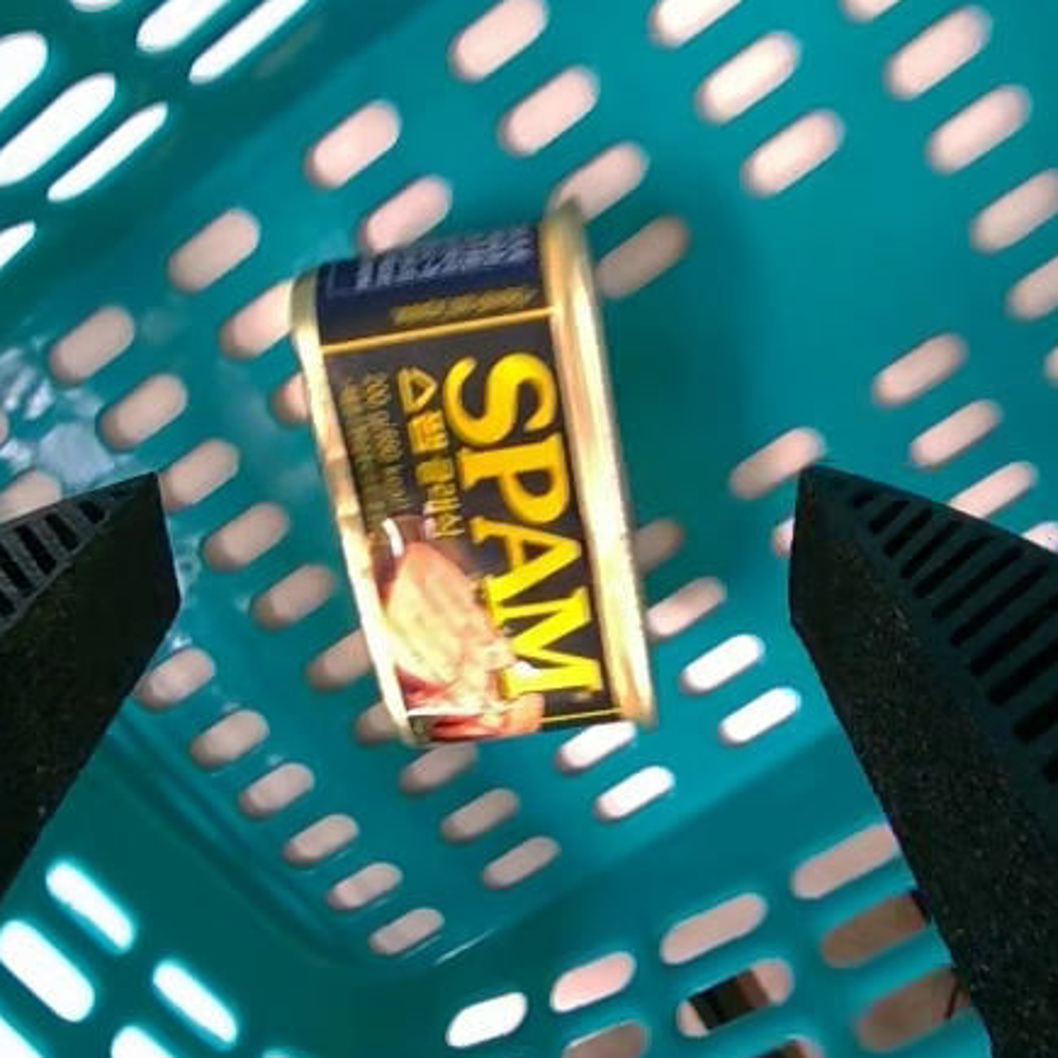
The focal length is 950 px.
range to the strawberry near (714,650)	no strawberry visible
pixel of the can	(473,487)
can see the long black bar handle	0
